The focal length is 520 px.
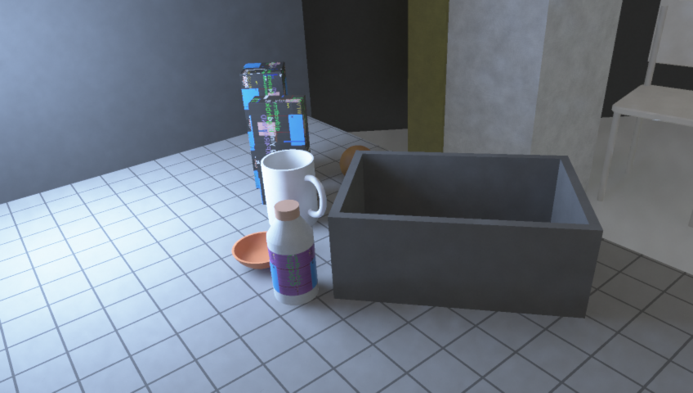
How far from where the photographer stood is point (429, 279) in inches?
24.37

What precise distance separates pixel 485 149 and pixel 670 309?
1684 millimetres

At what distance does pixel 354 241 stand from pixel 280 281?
107mm

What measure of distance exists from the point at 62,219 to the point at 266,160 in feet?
1.242

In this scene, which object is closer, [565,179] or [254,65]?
[565,179]

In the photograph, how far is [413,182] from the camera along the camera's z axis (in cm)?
77.2

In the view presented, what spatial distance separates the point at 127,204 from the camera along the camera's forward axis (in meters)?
0.921

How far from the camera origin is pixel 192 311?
651mm

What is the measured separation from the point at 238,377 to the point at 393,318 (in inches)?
7.54

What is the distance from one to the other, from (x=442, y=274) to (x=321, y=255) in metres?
0.202

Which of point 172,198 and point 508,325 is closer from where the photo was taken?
point 508,325

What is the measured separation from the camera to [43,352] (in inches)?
23.61

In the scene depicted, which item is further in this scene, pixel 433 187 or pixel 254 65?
pixel 254 65

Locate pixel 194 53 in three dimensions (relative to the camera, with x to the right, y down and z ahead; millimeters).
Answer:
(-316, -295, 1072)

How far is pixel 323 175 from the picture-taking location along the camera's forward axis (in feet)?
3.236

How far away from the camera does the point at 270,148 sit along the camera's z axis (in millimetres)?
842

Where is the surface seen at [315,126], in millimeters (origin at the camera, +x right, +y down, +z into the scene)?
(-73, -166, 1230)

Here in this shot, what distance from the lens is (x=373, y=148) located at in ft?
3.582

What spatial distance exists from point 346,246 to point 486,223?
0.165 meters

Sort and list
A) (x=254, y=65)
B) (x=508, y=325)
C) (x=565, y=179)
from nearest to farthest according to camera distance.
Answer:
1. (x=508, y=325)
2. (x=565, y=179)
3. (x=254, y=65)

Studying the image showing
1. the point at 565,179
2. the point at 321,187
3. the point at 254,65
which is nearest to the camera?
the point at 565,179

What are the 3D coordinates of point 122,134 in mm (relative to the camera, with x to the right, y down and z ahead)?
(-449, -124, 1039)

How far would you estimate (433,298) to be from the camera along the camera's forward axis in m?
0.631
